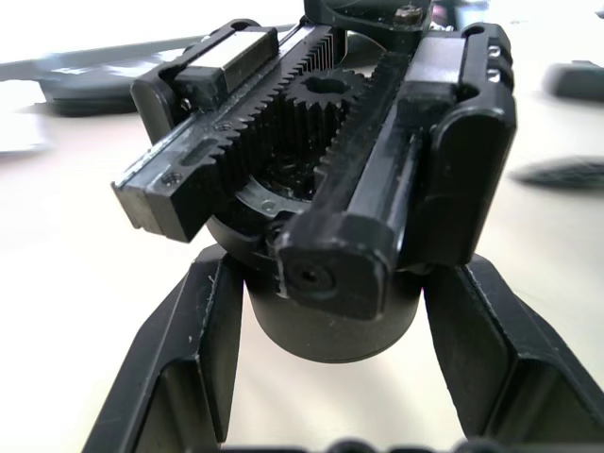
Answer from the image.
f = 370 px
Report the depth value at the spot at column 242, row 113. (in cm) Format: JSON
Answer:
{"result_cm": 6.6}
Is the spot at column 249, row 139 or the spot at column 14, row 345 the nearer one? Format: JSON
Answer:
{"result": "spot at column 249, row 139"}
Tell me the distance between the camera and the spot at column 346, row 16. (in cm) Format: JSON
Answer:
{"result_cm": 8.4}
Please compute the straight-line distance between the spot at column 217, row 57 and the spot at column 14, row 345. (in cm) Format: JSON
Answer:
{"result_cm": 16.8}
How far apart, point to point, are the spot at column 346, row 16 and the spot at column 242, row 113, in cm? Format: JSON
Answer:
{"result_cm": 3.9}
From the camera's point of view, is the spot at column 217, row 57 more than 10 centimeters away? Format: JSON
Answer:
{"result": false}
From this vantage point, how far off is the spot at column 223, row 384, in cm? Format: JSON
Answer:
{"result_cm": 6.7}
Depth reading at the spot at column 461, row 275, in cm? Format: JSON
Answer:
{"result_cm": 7.0}
